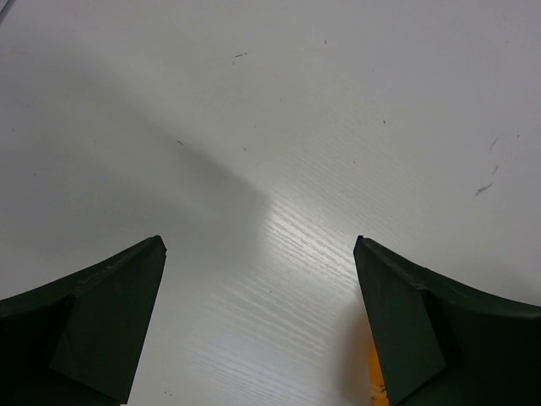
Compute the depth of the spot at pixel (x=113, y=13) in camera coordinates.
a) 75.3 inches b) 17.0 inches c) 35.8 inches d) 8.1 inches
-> d
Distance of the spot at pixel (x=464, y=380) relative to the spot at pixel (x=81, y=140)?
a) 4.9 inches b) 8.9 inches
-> b
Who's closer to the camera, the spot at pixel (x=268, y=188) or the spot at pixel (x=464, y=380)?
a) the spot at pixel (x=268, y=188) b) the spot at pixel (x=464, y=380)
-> b
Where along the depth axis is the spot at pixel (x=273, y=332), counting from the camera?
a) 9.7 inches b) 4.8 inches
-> a
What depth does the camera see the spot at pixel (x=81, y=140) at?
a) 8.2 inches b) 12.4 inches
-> a
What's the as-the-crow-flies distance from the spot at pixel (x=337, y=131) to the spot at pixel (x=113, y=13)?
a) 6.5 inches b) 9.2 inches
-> a
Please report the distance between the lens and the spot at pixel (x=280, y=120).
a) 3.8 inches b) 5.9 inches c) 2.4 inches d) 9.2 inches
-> d
